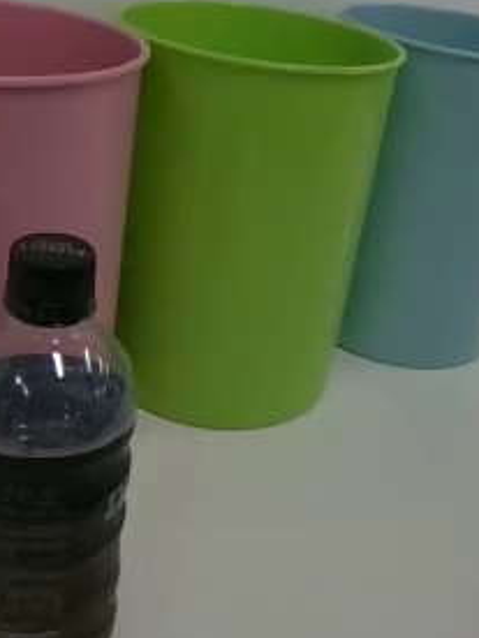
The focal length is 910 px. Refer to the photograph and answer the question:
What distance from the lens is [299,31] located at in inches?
22.02

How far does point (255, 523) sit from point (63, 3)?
0.32 m

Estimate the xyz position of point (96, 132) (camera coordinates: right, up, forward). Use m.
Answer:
(-0.062, 0.081, 0.393)

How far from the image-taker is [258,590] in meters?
0.43

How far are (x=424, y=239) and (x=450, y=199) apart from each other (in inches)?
1.20

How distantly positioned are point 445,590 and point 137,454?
180 mm

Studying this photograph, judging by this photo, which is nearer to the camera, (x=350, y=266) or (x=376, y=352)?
(x=350, y=266)

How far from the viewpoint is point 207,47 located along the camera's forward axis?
0.57m

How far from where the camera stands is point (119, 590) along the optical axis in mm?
420

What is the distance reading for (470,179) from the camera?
0.56 m

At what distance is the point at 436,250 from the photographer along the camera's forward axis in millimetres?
583

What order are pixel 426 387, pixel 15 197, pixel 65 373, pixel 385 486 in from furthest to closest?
pixel 426 387 → pixel 385 486 → pixel 15 197 → pixel 65 373

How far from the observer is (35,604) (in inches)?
13.65

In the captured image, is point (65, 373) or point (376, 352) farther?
point (376, 352)

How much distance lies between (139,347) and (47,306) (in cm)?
22.4

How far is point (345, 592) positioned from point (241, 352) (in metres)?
0.15

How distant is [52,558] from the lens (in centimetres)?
33.8

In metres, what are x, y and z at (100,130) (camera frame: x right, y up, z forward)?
(-0.060, 0.082, 0.393)

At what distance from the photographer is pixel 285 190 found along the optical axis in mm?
469

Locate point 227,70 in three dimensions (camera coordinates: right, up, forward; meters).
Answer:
(-0.006, 0.121, 0.434)

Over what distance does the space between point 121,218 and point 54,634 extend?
7.68 inches

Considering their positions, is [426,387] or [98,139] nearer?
[98,139]

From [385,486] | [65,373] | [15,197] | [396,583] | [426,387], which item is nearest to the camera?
[65,373]
